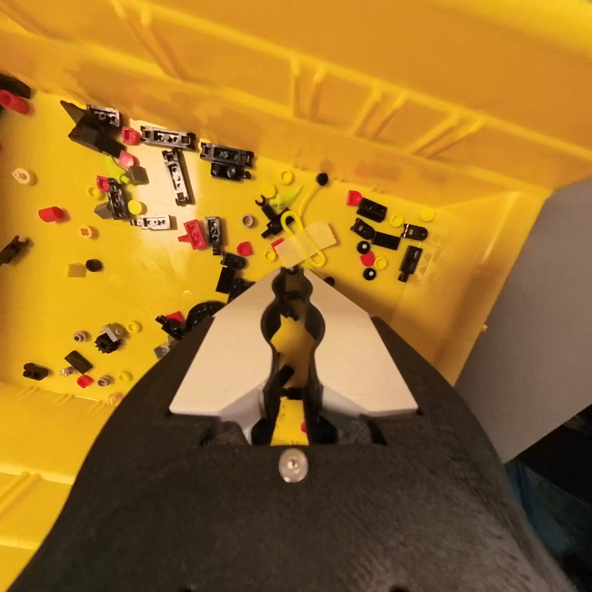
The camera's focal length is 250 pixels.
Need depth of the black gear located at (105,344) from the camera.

16.4 centimeters

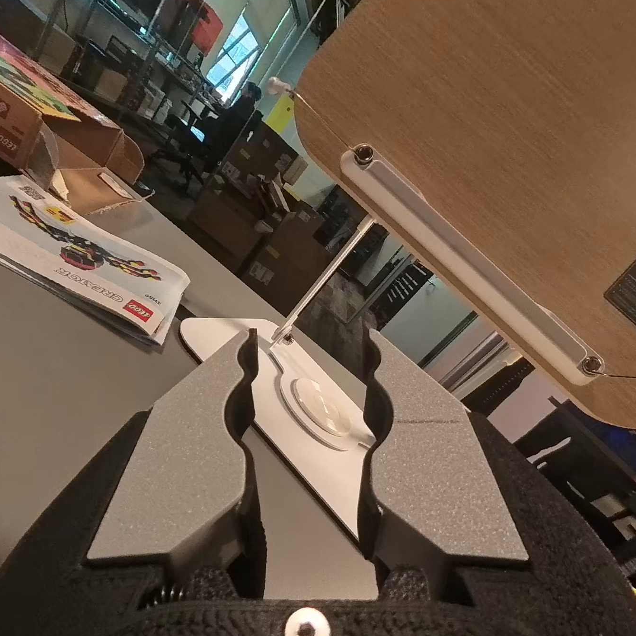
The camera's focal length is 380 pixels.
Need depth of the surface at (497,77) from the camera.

27.5 centimeters

